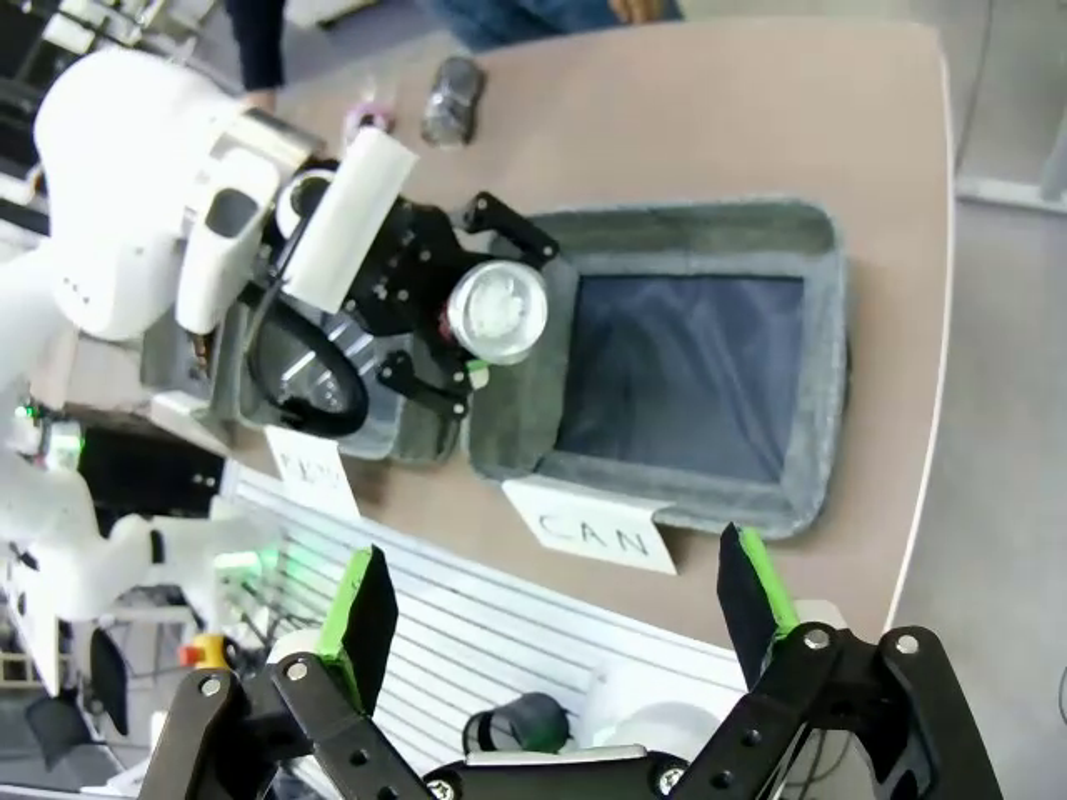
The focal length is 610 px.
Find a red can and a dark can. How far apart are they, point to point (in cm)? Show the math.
Red can: pixel (497, 309), depth ≈ 29.6 cm
Dark can: pixel (449, 97), depth ≈ 64.7 cm
Difference in the image plane ≈ 33.2 cm
Depth difference = 64.7 - 29.6 = 35.1 cm
Straight-line distance = √(difference in the image plane² + depth difference²) = √(33.2² + 35.1²) = 48.3 cm
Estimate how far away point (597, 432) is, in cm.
52.9
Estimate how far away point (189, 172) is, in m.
0.261
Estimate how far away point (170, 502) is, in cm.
191.1
